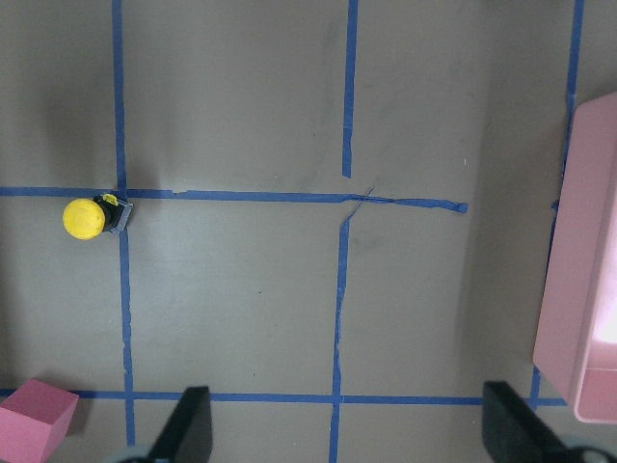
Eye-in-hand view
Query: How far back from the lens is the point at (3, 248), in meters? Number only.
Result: 0.489
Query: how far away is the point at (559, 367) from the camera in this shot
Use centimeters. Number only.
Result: 45.7
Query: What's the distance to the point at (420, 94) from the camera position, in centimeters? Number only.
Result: 46.8
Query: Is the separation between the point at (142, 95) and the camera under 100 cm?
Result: Yes
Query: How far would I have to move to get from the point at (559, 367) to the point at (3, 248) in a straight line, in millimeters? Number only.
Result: 605
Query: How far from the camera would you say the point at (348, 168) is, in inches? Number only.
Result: 18.9
